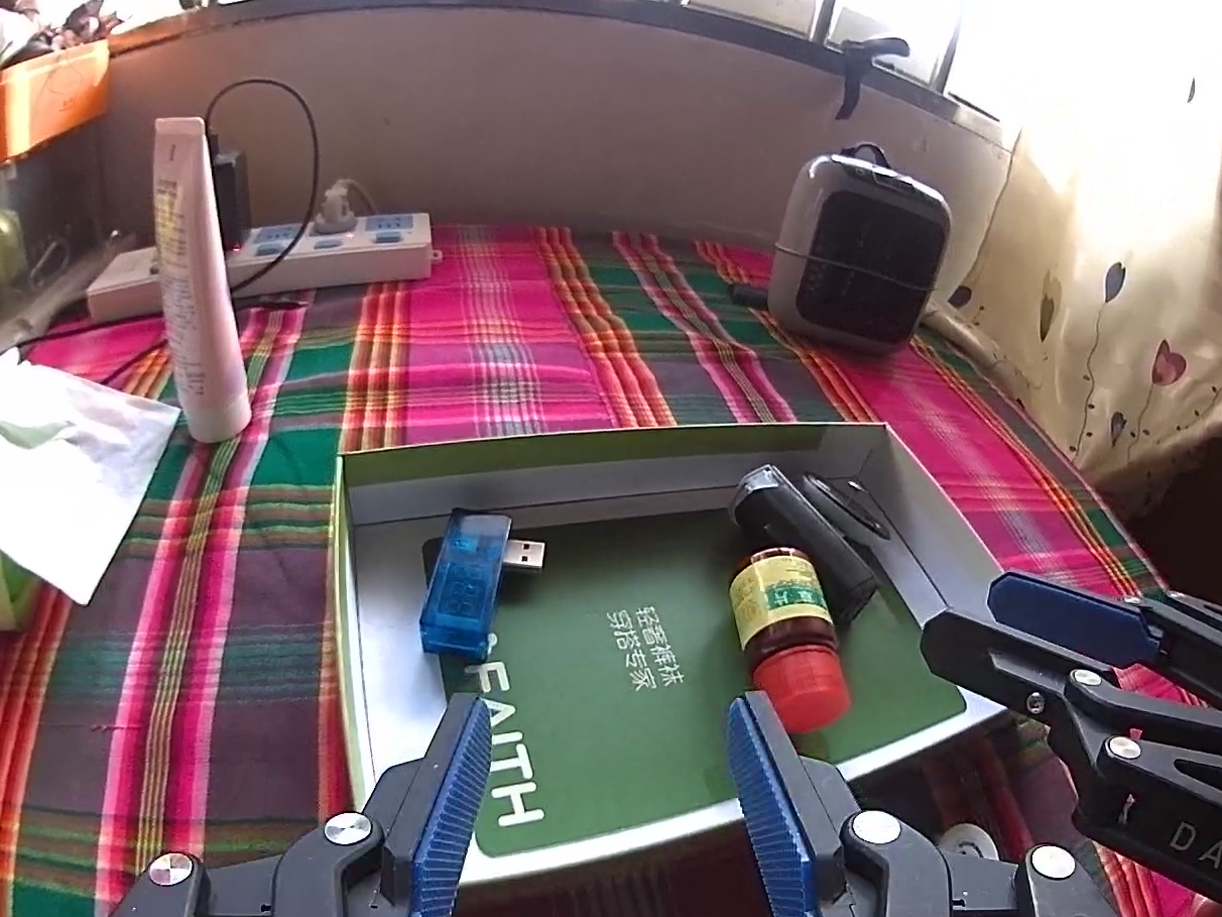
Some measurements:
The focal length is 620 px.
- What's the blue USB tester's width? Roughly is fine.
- 2 centimeters
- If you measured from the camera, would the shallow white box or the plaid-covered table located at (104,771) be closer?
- The plaid-covered table
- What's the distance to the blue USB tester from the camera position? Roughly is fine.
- 20 centimeters
